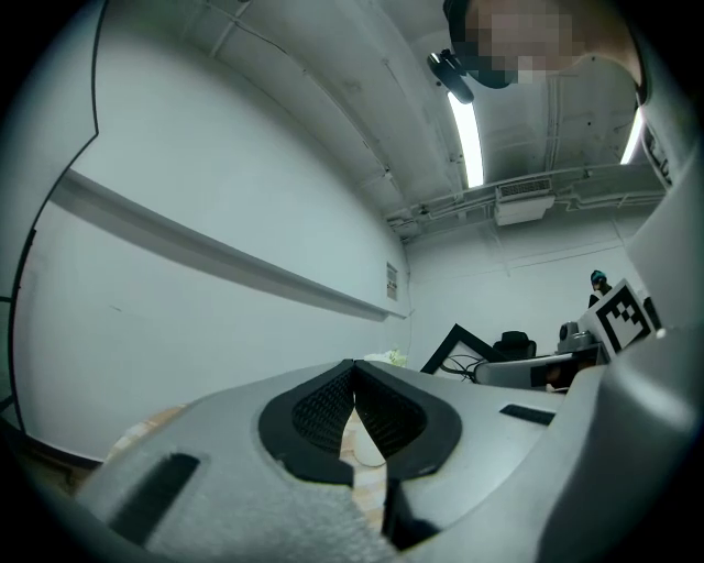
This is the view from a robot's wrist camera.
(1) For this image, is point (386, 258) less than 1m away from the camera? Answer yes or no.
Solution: no
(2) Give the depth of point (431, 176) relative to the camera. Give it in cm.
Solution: Close to 210.1cm.
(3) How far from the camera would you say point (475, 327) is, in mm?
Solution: About 2199mm.
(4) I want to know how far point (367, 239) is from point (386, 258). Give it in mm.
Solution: Roughly 547mm.
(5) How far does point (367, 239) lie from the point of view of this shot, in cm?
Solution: That's 211.2cm.
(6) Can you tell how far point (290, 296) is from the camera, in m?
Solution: Point (290, 296) sits about 1.268m away.
